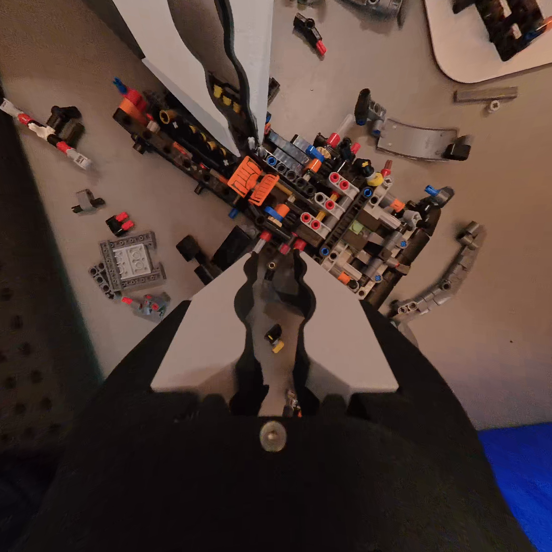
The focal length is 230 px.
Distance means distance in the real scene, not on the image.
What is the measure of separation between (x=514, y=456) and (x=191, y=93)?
12.86 inches

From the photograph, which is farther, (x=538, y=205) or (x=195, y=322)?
(x=538, y=205)

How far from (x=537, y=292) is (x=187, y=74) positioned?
0.988ft

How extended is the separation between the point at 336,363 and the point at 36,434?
0.251 metres

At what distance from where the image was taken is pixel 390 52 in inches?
7.12

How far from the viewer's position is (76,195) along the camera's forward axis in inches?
7.07

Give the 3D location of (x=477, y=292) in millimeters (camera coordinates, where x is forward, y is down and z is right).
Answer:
(198, 14, 172)

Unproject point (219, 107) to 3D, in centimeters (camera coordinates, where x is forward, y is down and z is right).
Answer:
(13.0, -9.5, -3.2)

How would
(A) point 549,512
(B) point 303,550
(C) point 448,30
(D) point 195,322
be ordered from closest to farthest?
(B) point 303,550 → (D) point 195,322 → (A) point 549,512 → (C) point 448,30

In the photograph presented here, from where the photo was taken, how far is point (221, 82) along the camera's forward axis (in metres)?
0.156

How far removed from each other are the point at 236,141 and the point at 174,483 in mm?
159

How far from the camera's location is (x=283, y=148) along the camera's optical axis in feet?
0.554

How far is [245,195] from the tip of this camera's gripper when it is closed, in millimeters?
50

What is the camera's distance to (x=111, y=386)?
0.204 feet

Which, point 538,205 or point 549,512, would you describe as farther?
point 538,205

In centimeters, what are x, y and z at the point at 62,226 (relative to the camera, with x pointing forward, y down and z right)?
(18.8, -4.0, -17.3)

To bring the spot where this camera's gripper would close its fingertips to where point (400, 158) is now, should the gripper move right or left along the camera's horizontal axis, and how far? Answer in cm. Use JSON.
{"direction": "right", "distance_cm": 10.0}

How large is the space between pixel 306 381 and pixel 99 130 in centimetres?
23.6

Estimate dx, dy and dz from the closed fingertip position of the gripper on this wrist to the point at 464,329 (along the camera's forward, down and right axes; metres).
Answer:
(0.048, 0.061, 0.162)

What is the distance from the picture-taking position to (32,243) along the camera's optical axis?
175 millimetres

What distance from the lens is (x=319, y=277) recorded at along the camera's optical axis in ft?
0.354

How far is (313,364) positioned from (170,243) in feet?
0.543

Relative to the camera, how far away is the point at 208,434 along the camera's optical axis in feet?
0.162

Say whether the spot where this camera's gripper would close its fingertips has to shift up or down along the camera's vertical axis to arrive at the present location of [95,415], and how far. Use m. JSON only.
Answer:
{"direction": "down", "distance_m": 0.049}

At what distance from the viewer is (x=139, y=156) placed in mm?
185

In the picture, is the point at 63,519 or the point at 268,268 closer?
the point at 63,519

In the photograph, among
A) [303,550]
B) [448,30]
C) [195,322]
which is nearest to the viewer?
[303,550]
